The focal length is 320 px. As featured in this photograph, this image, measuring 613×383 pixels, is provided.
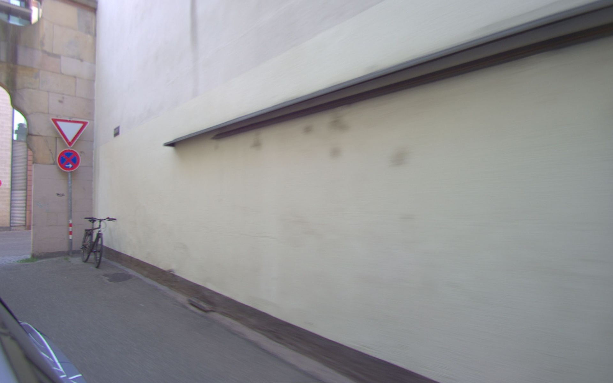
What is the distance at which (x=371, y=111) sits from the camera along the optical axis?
2.43 metres

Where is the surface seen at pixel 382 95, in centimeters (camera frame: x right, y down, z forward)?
(60, -69, 238)

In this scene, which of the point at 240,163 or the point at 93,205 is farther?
the point at 93,205

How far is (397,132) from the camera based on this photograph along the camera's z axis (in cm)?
229

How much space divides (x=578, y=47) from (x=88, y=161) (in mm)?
11661

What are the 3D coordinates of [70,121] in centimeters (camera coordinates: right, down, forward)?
(-621, -180, 856)

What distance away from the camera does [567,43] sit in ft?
5.27

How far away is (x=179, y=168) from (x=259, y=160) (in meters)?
2.02

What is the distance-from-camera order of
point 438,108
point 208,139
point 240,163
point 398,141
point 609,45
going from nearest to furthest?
point 609,45, point 438,108, point 398,141, point 240,163, point 208,139

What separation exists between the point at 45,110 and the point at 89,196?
243 cm

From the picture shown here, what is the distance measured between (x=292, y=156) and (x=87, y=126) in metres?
8.27

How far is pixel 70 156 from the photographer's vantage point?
852cm

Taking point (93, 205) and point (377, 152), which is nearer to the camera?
point (377, 152)

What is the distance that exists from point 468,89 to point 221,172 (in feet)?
9.58

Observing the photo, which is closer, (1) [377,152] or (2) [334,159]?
(1) [377,152]

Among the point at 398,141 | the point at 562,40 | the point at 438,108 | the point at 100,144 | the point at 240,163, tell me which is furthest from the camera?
the point at 100,144

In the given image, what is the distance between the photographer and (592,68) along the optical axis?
5.01ft

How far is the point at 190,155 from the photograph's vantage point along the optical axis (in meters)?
4.60

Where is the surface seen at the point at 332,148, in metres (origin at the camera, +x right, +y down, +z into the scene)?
(0.26, -0.34, 2.69)

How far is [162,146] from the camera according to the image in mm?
5363

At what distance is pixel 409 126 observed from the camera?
222 centimetres

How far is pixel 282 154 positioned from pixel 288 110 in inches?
16.6

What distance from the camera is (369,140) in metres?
2.46
